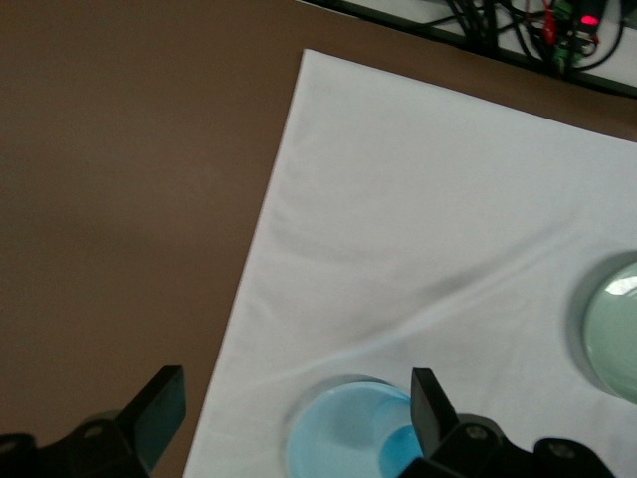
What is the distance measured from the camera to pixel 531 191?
1.514ft

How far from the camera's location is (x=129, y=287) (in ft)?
1.518

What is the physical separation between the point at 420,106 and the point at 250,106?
0.202 meters

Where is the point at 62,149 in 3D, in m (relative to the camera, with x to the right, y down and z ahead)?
(-0.308, -0.111, 0.454)

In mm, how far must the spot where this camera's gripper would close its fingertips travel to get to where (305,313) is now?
303

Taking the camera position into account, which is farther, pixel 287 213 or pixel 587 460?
pixel 287 213

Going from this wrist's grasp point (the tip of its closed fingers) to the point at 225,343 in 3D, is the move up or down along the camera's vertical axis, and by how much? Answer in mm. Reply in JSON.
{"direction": "down", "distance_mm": 59}

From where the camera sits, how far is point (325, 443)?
0.468 metres

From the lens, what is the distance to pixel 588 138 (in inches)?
18.08

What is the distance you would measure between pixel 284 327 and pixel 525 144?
363 mm

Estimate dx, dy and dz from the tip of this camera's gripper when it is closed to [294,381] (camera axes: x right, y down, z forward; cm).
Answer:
(-2.3, 10.7, 30.5)

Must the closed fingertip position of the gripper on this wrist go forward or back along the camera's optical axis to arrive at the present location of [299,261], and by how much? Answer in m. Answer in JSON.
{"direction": "forward", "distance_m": 0.299}

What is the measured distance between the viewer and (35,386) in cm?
46.7

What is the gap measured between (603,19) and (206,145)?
488mm

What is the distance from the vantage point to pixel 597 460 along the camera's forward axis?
0.307 ft

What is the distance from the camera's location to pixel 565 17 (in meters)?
0.440

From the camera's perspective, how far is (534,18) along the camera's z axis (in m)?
0.448

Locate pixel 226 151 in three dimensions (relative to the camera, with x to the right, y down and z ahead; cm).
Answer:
(-11.3, -10.8, 45.7)

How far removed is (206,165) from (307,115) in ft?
0.438

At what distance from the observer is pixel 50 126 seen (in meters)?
0.452

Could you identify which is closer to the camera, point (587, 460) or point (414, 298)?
point (587, 460)

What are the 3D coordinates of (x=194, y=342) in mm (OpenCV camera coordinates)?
(-154, 120, 466)

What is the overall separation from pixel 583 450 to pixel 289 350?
395 millimetres

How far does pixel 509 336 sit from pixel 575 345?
0.085m
